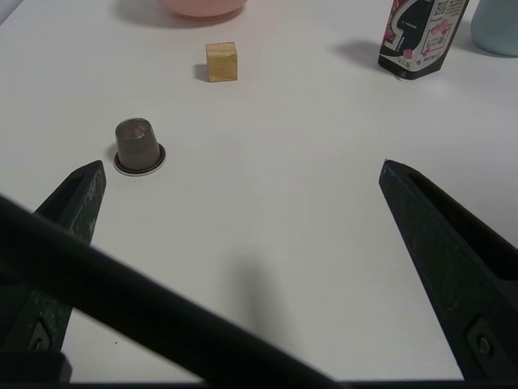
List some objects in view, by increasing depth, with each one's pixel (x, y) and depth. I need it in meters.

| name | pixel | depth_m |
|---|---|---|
| brown coffee capsule | [139, 152] | 0.245 |
| small wooden cube | [221, 58] | 0.314 |

